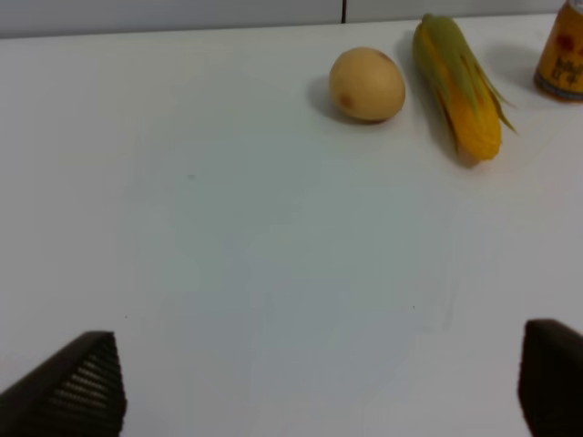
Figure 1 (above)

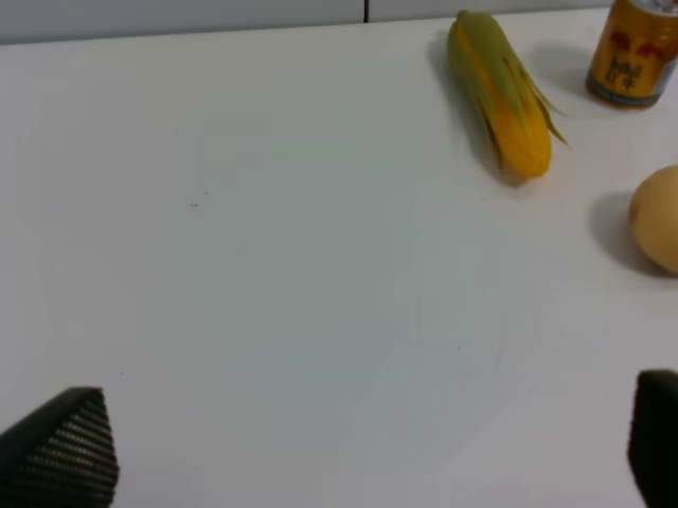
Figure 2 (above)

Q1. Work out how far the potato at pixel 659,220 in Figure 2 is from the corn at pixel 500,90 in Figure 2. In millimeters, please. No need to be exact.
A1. Roughly 155 mm in a straight line.

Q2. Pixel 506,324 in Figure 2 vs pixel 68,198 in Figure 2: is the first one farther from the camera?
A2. no

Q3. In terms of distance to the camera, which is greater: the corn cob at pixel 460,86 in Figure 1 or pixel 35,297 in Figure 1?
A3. The corn cob at pixel 460,86 in Figure 1, by depth.

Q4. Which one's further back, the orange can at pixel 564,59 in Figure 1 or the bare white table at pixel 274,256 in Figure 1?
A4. The orange can is further away.

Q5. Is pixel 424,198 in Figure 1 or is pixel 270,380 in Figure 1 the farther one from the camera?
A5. Pixel 424,198 in Figure 1 is the farther one.

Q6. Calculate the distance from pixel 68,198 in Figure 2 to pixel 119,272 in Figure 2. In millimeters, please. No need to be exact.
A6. About 88 mm, straight-line.

